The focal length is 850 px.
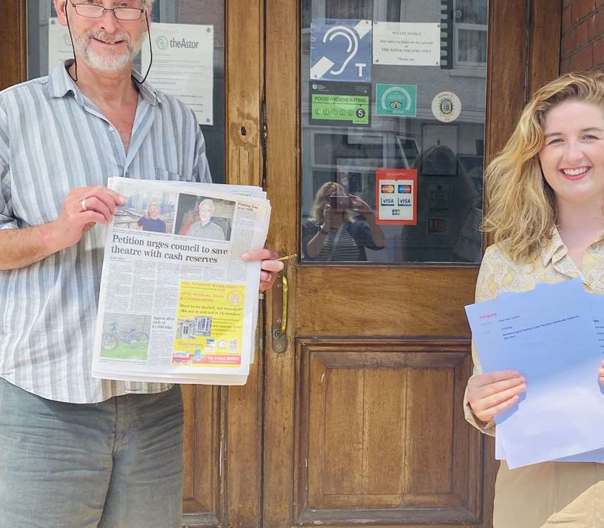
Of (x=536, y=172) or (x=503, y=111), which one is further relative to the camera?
(x=503, y=111)

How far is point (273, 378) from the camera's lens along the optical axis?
3.37 meters

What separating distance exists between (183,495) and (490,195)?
71.6 inches

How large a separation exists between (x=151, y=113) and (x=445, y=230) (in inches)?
59.1

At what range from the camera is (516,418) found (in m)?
1.80

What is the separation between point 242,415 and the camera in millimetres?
3362

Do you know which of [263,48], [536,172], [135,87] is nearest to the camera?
[536,172]

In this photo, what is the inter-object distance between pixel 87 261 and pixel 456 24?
6.35 ft

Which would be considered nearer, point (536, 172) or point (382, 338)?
point (536, 172)

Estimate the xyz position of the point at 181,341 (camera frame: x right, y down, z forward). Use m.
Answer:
(-0.29, 0.19, 2.08)

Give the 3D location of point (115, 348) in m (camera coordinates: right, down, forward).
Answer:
(-0.44, 0.20, 2.02)

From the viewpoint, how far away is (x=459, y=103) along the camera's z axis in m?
3.40

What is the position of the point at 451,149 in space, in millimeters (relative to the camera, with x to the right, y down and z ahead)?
(600, -457, 3422)

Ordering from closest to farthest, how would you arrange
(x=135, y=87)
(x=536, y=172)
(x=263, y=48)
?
(x=536, y=172), (x=135, y=87), (x=263, y=48)

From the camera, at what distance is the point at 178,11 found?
10.9 ft

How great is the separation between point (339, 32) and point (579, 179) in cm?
168

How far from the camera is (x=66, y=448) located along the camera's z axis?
214cm

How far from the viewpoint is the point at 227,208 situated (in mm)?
2082

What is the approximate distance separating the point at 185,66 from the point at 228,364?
1.58 meters

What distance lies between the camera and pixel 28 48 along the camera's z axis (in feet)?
10.8

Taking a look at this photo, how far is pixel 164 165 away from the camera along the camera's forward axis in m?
2.31

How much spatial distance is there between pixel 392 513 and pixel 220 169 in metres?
1.55

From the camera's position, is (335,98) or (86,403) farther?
(335,98)
